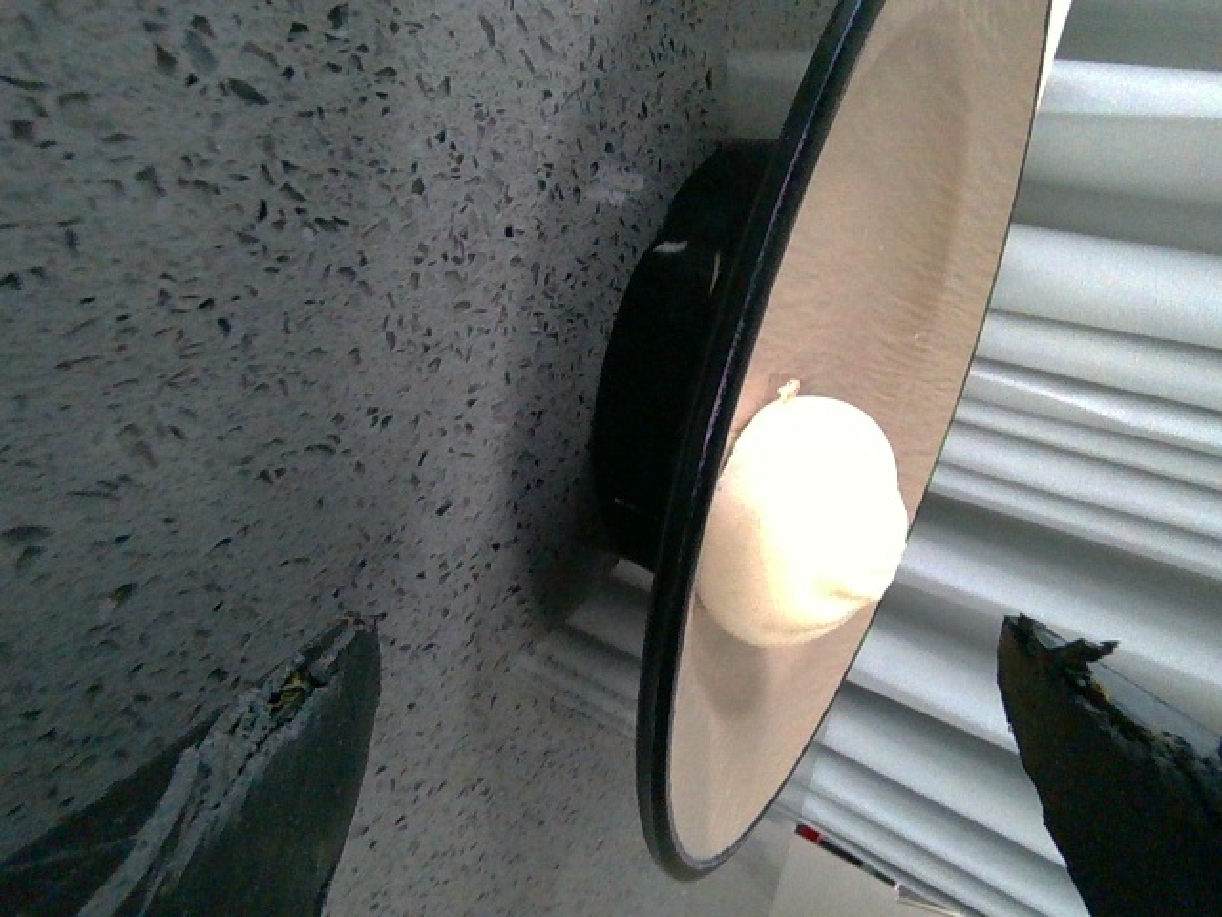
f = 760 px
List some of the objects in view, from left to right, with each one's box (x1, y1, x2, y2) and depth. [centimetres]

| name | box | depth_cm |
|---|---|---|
| white corrugated panel | [527, 0, 1222, 917] | 55.6 |
| cream-colored bun | [697, 382, 909, 648] | 15.0 |

